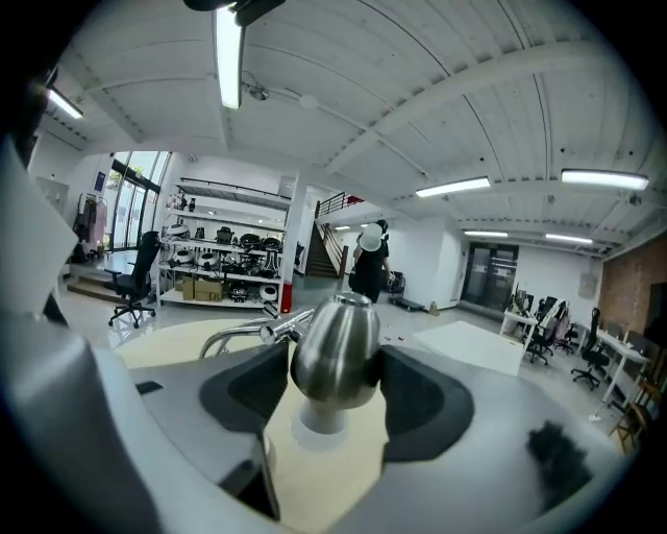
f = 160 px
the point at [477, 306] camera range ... 455 centimeters
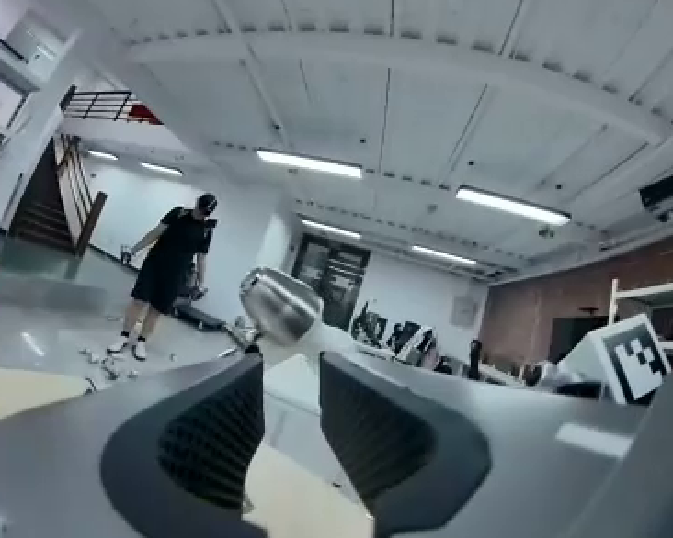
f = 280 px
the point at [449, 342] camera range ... 506 centimeters
